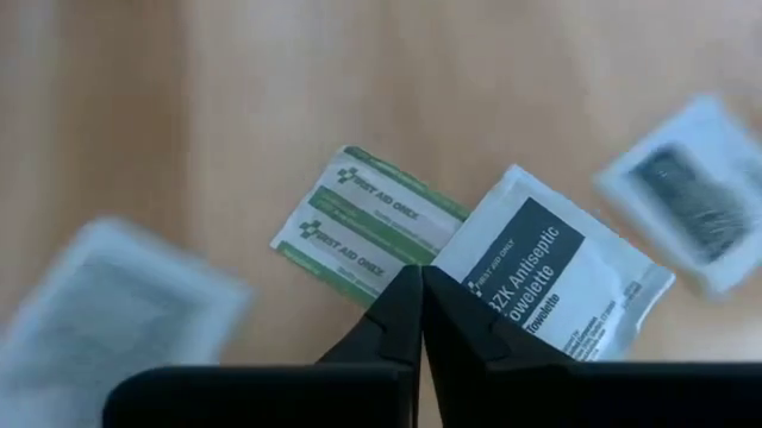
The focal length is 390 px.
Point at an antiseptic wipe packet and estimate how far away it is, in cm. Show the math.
Location: (536, 256)
Edges: (472, 213), (638, 329)
Span in pixels = √((638 − 472)² + (329 − 213)²) = 203 px
True span ≈ 5.7 cm
Depth = focal length × true span / span in pixels = 390 × 5.7 / 203 = 11.0 cm
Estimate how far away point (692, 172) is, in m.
0.12
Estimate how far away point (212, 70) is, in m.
0.12
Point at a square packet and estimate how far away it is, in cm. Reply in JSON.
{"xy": [681, 183], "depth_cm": 11.9}
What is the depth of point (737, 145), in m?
0.12
